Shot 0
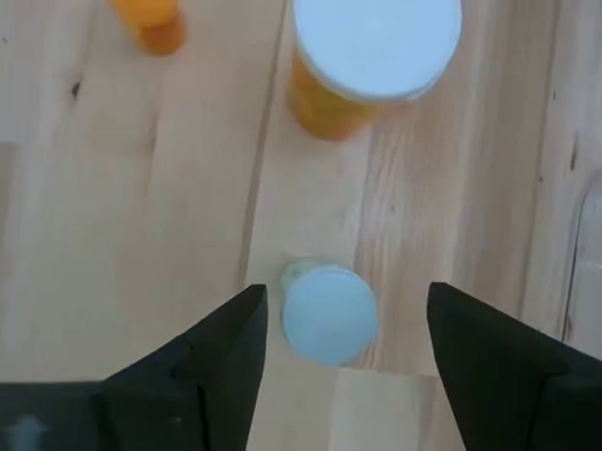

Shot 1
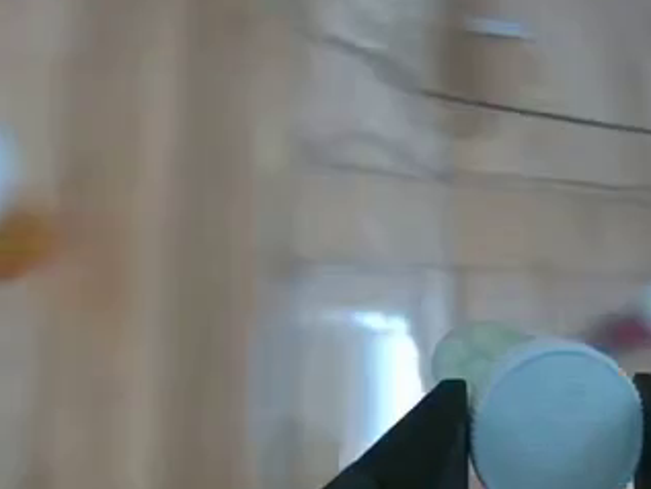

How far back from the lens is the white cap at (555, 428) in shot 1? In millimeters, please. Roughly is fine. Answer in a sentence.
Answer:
The white cap at (555, 428) in shot 1 sits 88 millimeters from the camera.
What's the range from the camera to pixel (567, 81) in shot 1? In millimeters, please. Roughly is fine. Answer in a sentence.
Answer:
Pixel (567, 81) in shot 1 appears at a camera distance of 376 millimeters.
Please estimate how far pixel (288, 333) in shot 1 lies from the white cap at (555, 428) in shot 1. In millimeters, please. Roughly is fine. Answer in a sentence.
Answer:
The 3D distance between pixel (288, 333) in shot 1 and the white cap at (555, 428) in shot 1 comes to 222 millimeters.
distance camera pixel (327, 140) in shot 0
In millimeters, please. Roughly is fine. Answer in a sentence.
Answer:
The depth at pixel (327, 140) in shot 0 is 172 millimeters.
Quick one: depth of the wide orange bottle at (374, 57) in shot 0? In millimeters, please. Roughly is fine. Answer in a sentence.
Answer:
The wide orange bottle at (374, 57) in shot 0 sits 105 millimeters from the camera.
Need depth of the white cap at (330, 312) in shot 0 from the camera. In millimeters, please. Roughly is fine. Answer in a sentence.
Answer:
Along the camera's viewing axis, the white cap at (330, 312) in shot 0 is 110 millimeters out.
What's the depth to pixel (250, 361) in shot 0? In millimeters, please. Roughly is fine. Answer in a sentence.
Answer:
The range from the camera to pixel (250, 361) in shot 0 is 89 millimeters.
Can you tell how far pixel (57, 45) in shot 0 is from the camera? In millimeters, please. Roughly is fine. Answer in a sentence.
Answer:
The distance from the camera to pixel (57, 45) in shot 0 is 160 millimeters.
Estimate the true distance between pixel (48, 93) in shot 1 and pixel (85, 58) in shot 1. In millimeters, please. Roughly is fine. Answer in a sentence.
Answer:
Measured in 3D, the distance from pixel (48, 93) in shot 1 to pixel (85, 58) in shot 1 is 24 millimeters.
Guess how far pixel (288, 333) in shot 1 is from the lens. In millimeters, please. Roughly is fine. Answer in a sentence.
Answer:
The depth of pixel (288, 333) in shot 1 is 305 millimeters.
